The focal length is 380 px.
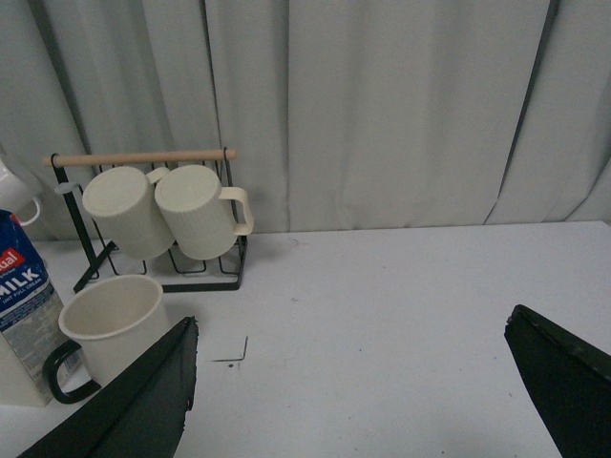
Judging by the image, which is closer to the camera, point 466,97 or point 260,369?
point 260,369

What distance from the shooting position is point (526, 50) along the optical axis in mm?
470

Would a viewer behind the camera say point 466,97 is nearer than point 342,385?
No

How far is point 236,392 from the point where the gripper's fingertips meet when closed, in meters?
0.320

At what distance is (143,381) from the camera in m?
0.074

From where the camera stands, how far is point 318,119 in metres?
0.516

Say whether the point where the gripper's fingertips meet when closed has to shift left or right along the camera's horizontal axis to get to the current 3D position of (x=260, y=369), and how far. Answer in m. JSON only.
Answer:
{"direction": "left", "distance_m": 0.057}

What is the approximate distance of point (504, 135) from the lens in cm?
53.8

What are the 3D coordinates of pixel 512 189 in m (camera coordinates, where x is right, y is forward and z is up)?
(0.328, 0.600, 0.070)

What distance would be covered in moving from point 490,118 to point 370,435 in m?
0.436

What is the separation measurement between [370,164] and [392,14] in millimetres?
197

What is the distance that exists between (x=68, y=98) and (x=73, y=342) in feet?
1.128

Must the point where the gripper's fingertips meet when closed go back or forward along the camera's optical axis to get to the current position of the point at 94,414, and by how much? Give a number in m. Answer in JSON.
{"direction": "back", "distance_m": 0.034}

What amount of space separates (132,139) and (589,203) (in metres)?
0.727

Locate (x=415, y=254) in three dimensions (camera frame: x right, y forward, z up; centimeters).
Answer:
(16.9, 58.4, -3.2)

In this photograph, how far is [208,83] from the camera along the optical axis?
479 mm

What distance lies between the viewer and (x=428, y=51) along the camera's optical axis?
0.478m

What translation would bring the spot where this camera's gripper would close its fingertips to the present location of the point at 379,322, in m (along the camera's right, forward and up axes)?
(0.081, 0.358, -0.085)

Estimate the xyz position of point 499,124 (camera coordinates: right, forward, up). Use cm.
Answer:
(27.2, 52.9, 15.3)

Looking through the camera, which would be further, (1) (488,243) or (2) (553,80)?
(1) (488,243)

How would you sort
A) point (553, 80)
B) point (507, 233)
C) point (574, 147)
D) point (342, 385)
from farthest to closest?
1. point (507, 233)
2. point (574, 147)
3. point (553, 80)
4. point (342, 385)

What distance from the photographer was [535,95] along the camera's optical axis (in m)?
0.506

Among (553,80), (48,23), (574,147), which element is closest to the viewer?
(48,23)

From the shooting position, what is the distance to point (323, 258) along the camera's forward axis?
580 millimetres

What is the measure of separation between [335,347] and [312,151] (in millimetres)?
275

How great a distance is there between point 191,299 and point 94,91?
0.302 metres

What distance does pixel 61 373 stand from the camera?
399 mm
